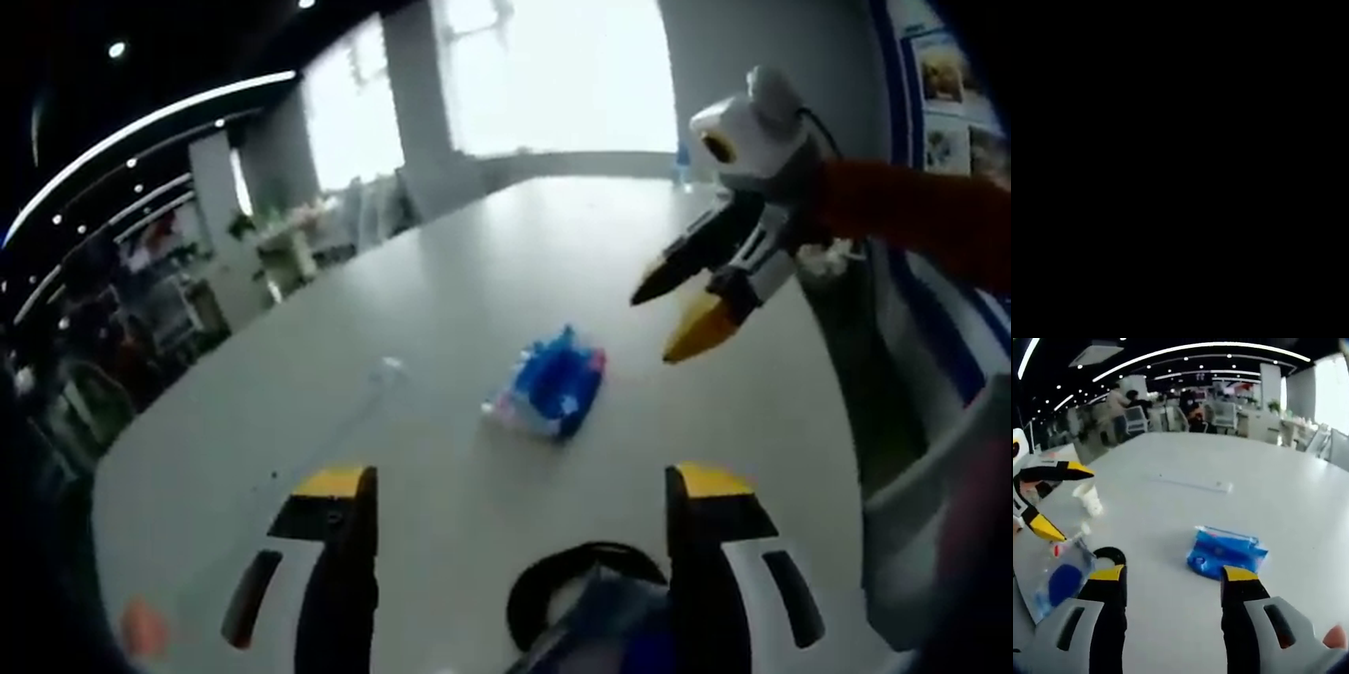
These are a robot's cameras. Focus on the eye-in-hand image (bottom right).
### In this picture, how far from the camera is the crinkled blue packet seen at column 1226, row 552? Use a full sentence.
Seen from the camera, the crinkled blue packet seen at column 1226, row 552 lies at a depth of 9.5 inches.

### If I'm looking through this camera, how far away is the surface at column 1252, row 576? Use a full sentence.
The surface at column 1252, row 576 is at a depth of 3.2 inches.

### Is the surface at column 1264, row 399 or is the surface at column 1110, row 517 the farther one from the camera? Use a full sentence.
For the surface at column 1264, row 399 versus the surface at column 1110, row 517, the deeper object is the surface at column 1264, row 399.

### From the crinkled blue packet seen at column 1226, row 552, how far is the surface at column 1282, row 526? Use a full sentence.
The 3D distance between the crinkled blue packet seen at column 1226, row 552 and the surface at column 1282, row 526 comes to 6.9 inches.

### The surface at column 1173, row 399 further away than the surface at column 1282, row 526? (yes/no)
yes

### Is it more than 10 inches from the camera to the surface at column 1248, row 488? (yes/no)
yes

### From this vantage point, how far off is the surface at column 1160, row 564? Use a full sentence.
The surface at column 1160, row 564 has a depth from the camera of 10.3 inches.

